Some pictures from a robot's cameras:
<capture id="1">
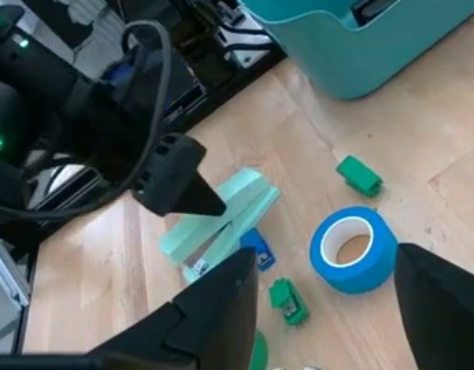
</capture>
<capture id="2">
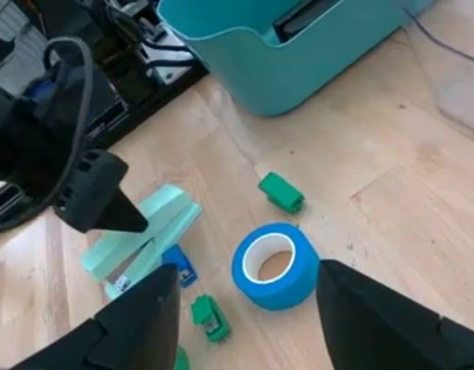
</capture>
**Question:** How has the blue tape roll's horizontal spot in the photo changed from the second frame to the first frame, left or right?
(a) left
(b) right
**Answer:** b

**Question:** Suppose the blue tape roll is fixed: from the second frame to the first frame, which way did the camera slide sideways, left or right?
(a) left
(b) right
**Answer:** a

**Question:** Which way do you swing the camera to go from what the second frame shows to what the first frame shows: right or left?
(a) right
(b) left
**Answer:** b

